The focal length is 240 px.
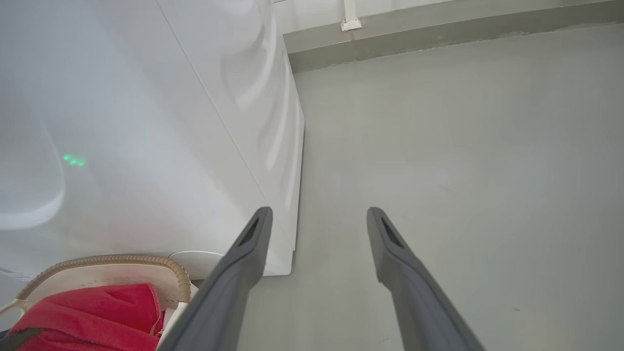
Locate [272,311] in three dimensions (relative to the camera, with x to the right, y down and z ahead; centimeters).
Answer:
(-6.0, 21.3, 36.7)

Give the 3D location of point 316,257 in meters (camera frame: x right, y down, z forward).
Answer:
(0.008, 0.144, 0.411)

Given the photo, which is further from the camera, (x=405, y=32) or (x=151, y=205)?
(x=405, y=32)

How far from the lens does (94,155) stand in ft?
0.60

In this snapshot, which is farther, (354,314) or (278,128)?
(278,128)

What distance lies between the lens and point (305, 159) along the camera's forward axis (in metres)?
0.58

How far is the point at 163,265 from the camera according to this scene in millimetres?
298

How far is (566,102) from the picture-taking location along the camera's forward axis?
0.51 metres

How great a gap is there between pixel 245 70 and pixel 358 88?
518 mm

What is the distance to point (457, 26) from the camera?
2.461ft

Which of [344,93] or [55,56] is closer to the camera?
[55,56]

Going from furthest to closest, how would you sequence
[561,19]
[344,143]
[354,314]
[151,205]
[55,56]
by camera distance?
1. [561,19]
2. [344,143]
3. [354,314]
4. [151,205]
5. [55,56]

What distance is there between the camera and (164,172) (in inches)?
7.72

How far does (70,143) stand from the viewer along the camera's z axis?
17.3cm

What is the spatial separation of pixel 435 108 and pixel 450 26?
1.216 feet

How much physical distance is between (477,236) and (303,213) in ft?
0.98

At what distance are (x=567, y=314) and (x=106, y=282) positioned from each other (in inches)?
25.46

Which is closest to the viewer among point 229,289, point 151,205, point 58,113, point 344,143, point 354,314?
point 229,289

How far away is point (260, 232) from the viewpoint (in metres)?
0.09

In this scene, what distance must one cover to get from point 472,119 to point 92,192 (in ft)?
2.23

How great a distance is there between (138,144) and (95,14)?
3.37 inches

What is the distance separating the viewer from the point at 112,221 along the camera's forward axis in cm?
25.8

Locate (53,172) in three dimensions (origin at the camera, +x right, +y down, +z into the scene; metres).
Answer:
(-0.240, -0.001, 0.212)
